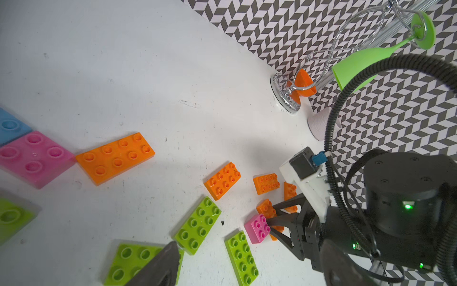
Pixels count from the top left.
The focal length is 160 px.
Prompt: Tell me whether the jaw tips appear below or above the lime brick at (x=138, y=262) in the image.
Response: above

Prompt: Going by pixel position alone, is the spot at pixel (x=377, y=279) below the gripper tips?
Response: yes

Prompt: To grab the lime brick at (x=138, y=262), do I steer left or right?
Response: left

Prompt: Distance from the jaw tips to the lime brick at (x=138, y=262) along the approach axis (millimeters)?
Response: 31 millimeters

